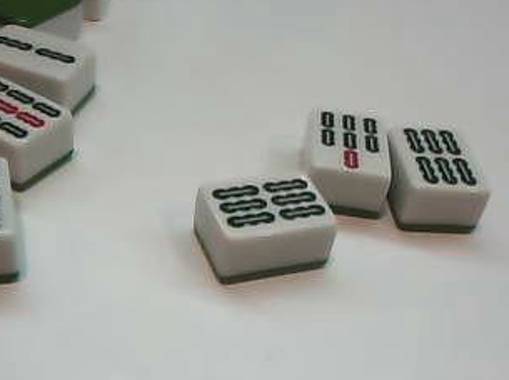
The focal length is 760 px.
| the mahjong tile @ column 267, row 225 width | 5.0 centimetres |
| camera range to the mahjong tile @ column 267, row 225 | 27.1 centimetres |
